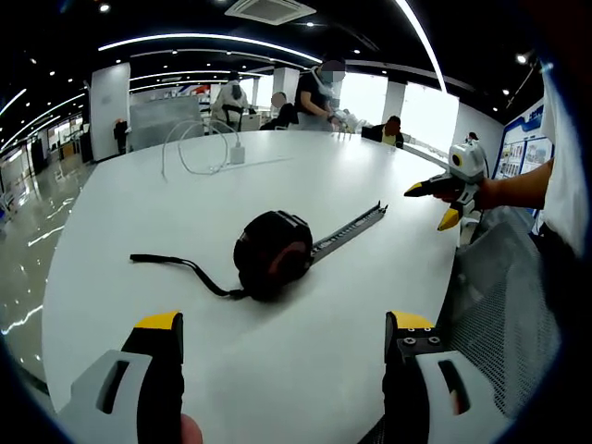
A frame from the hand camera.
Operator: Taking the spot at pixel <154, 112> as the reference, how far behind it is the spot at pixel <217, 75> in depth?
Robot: 375.8 cm
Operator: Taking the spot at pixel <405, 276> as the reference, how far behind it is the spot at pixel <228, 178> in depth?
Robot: 21.7 cm
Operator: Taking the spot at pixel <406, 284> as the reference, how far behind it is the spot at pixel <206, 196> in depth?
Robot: 14.2 cm
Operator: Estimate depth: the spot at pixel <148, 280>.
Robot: 19.3 cm
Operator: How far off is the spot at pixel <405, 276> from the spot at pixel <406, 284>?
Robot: 1.8 cm
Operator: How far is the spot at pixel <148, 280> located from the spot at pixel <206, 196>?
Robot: 23.2 cm
